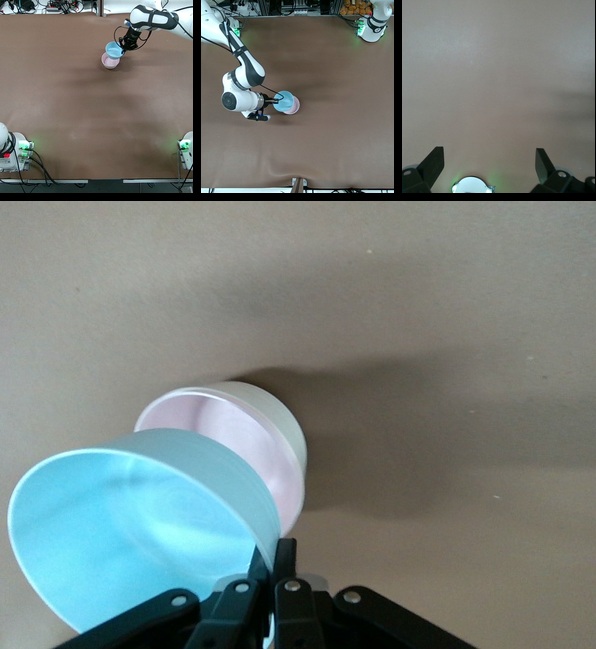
Input: What is the distance between the pink bowl located at x=237, y=436 and the spot at pixel x=27, y=261, measured point to point?
1: 11 cm
2: 20 cm
3: 38 cm
Output: 2
Input: What is the distance between the spot at pixel x=13, y=437 and the white bowl located at x=284, y=426, measured point to point?
1: 89 cm
2: 31 cm
3: 52 cm
4: 150 cm
Output: 2
Input: What is the distance between the spot at pixel x=111, y=243 and the spot at pixel x=365, y=570, measured point to point?
1: 46 cm
2: 31 cm
Output: 2
Input: What is the distance between the spot at pixel x=484, y=518 and the spot at pixel x=490, y=411, measured point to point?
1: 8 cm
2: 27 cm
3: 15 cm
4: 4 cm
Output: 1
